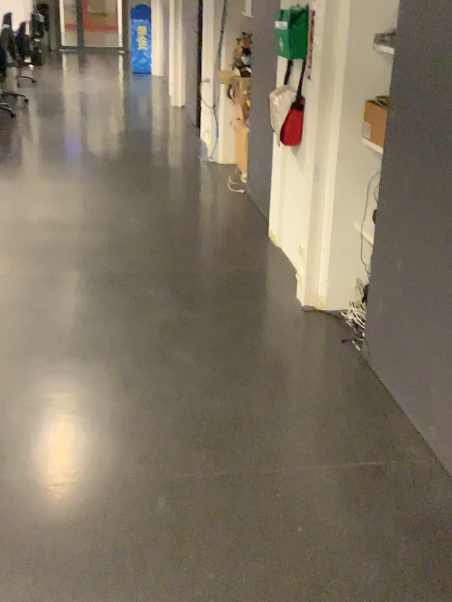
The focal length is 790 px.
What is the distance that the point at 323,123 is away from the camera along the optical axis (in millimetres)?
3701

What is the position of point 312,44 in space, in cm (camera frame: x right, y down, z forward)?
(42, -125, 378)

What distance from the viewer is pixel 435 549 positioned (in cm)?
226

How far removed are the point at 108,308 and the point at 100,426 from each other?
105 centimetres

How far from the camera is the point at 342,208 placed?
3.64 m

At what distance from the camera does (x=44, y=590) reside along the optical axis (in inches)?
81.5

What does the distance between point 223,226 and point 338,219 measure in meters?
1.38

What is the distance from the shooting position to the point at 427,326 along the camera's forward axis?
8.88 feet

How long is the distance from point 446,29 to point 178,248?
2.38 m

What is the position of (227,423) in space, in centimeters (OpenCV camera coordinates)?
(0, 44, 287)

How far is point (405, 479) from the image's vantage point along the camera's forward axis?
2570 mm

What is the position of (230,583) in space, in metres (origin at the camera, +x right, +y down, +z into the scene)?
(0.01, 0.74, 2.12)

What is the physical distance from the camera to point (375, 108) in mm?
3113

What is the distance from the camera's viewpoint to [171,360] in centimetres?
330

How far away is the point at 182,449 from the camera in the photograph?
2699mm

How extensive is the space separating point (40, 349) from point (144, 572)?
4.67 feet
